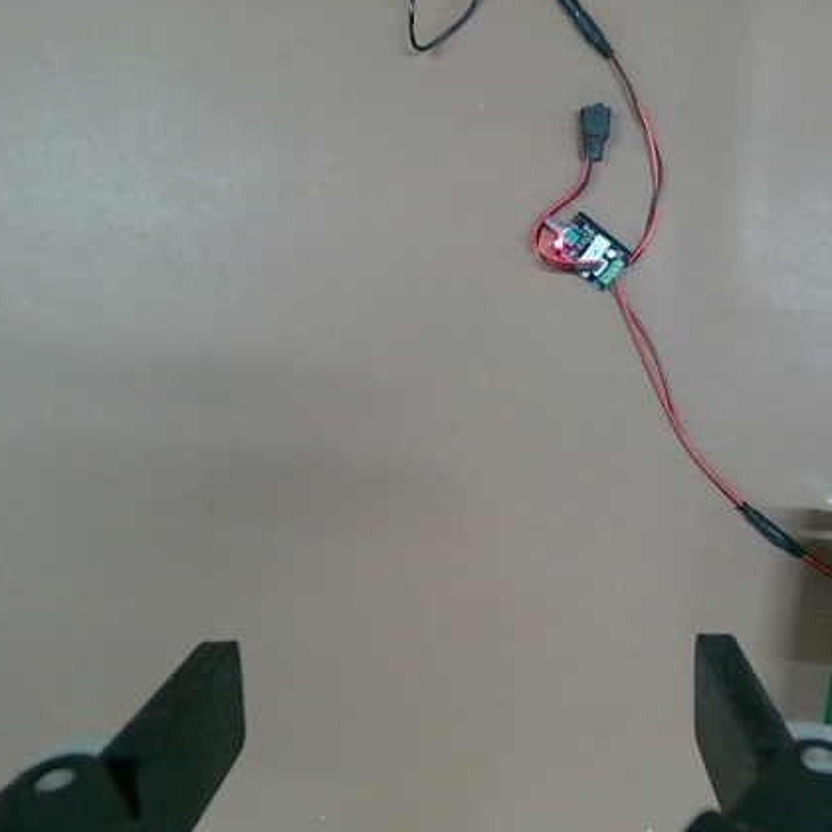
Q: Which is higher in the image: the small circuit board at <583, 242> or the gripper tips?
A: The small circuit board at <583, 242> is higher in the image.
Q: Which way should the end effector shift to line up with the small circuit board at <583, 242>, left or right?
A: Confirmed: right.
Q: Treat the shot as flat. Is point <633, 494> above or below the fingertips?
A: In the shot, point <633, 494> is above the fingertips.
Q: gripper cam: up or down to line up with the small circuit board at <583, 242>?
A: Shift up.
